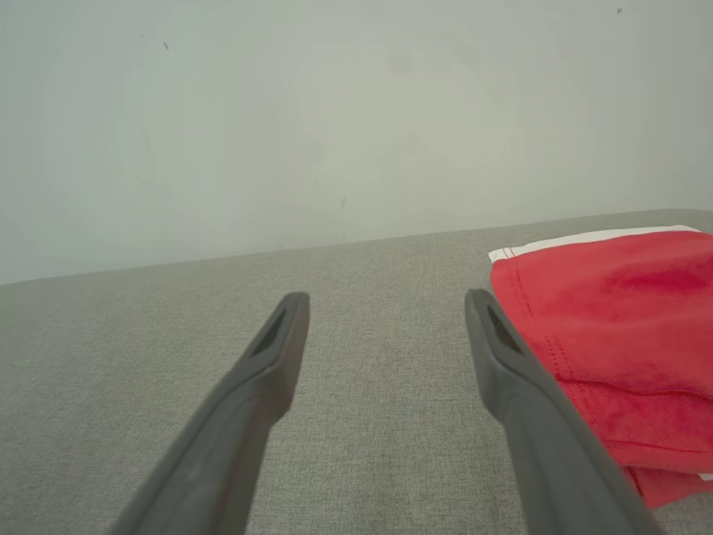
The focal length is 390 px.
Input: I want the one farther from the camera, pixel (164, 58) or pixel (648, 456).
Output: Probably pixel (164, 58).
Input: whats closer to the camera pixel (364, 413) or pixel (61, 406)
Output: The nearer one is pixel (364, 413).
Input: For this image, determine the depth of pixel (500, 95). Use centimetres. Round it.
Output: Its depth is about 51 centimeters.
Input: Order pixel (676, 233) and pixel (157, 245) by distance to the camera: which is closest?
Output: Pixel (676, 233) is nearer.
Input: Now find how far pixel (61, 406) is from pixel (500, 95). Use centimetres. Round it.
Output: Best guess: 56 centimeters.
